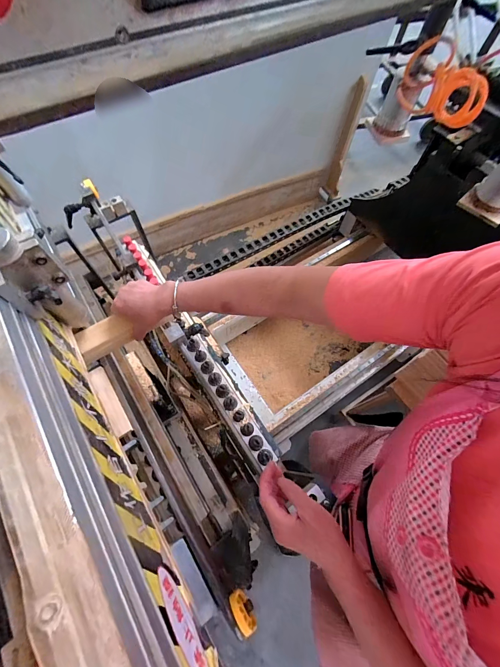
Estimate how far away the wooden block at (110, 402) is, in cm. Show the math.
Edges: (93, 369), (125, 435)
Physical size ≈ 12.4 cm
Size in the image = √((125 - 93)² + (435 - 369)²) = 73 px
Focal length ≈ 280 px
Distance = focal length × physical size / size in the image = 280 × 12.4 / 73 = 47.6 cm
